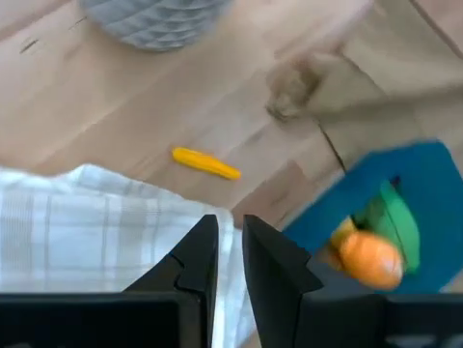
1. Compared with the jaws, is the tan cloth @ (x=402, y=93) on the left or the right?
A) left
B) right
B) right
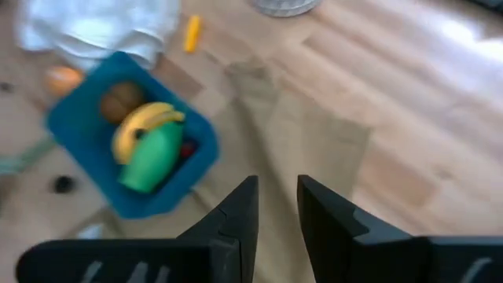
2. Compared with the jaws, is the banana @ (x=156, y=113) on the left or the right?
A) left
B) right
A) left
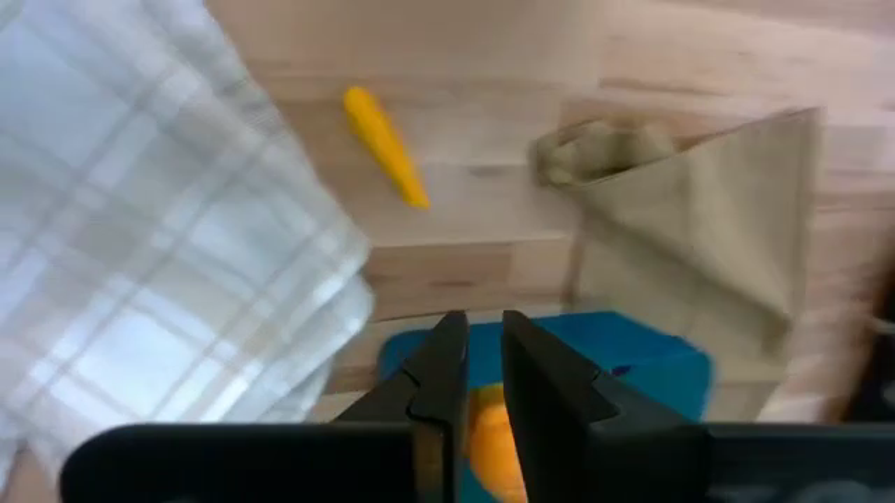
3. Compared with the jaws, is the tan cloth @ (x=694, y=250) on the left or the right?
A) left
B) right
B) right
